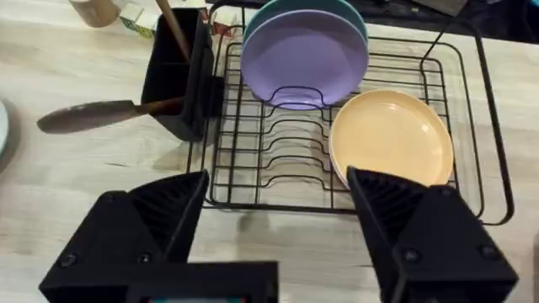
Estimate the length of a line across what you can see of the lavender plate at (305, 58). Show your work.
Actual span ≈ 17.3 cm
Opposite edges: (241, 59), (367, 59)
Apparent span = 367 − 241 = 126 px
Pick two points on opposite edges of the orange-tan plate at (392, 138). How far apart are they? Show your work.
Actual span ≈ 17.9 cm
Opposite edges: (328, 140), (449, 135)
Apparent span = √((449 − 328)² + (140 − 135)²) = 121 px
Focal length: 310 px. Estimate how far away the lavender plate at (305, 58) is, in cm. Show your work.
Distance from the camera = focal length × actual span / apparent span = 310 × 17.3 / 126 = 42.6 cm
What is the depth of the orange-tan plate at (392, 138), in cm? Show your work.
Distance from the camera = focal length × actual span / apparent span = 310 × 17.9 / 121 = 45.9 cm
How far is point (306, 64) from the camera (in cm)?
44.7
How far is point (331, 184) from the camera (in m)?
0.464
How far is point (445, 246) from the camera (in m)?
0.114
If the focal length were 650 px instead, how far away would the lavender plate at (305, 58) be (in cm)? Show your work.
Distance from the camera = focal length × actual span / apparent span = 650 × 17.3 / 126 = 89.2 cm
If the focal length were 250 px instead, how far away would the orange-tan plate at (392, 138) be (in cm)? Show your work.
Distance from the camera = focal length × actual span / apparent span = 250 × 17.9 / 121 = 37.0 cm
